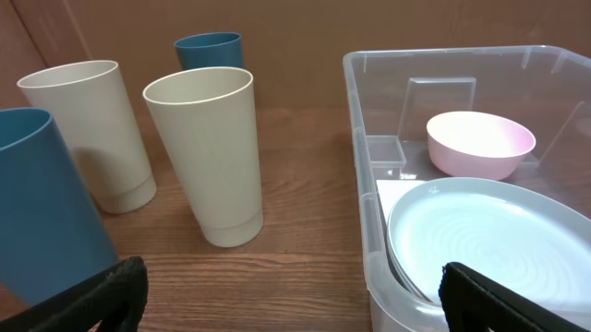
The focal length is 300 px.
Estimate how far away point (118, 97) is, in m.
0.313
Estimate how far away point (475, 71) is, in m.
0.408
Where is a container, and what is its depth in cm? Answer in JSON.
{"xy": [524, 83], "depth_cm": 40.8}
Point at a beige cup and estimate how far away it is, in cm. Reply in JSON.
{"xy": [220, 113], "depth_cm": 22.5}
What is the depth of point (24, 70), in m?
0.554
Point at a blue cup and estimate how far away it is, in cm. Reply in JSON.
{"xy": [56, 244], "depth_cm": 21.9}
